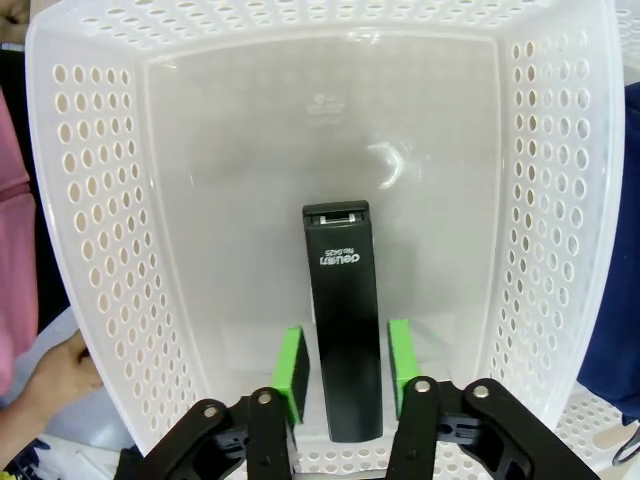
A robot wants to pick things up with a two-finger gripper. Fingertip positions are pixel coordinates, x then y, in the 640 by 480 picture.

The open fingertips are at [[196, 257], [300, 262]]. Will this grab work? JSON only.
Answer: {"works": false, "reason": "finger_hits_object"}

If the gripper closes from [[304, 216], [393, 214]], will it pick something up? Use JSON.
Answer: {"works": false, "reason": "off_balance"}

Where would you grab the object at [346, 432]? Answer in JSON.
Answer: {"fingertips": [[297, 317], [389, 309]]}

